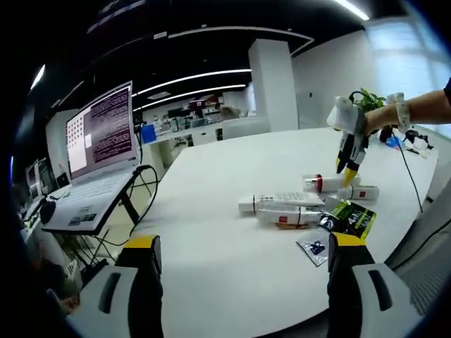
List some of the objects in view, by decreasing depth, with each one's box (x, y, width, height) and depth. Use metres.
blue box: [141, 125, 15, 19]; 2.311 m
gray mesh chair: [222, 117, 48, 23]; 1.305 m
white bottle: [302, 174, 59, 20]; 0.336 m
white bottle: [239, 192, 85, 20]; 0.304 m
white bottle: [337, 184, 43, 16]; 0.282 m
white bottle: [257, 204, 66, 21]; 0.259 m
black green snack packet: [319, 200, 57, 39]; 0.234 m

